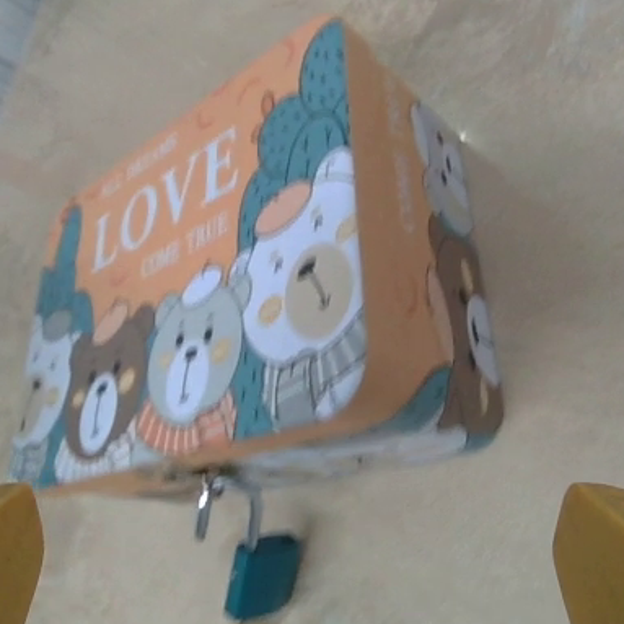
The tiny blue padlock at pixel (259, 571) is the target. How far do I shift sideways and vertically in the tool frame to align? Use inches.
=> The in-plane displacement from the gripper axis to the tiny blue padlock at pixel (259, 571) amounts to 0.6 inches to the left and 4.2 inches down.
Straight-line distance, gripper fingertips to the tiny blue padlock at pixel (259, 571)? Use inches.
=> Right now, the tiny blue padlock at pixel (259, 571) is 5.3 inches from the gripper tips.
